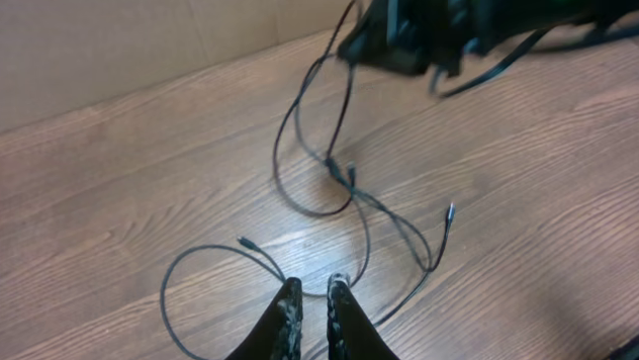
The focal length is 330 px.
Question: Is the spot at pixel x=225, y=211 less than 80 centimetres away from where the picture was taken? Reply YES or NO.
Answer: YES

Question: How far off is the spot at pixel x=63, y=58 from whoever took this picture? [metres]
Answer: 0.517 metres

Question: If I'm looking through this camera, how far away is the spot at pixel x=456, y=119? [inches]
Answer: 25.0 inches

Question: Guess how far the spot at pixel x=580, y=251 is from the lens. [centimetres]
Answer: 54.9 centimetres

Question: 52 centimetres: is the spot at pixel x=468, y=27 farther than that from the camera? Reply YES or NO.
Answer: NO

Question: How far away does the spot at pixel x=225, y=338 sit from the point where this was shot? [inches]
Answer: 18.7 inches

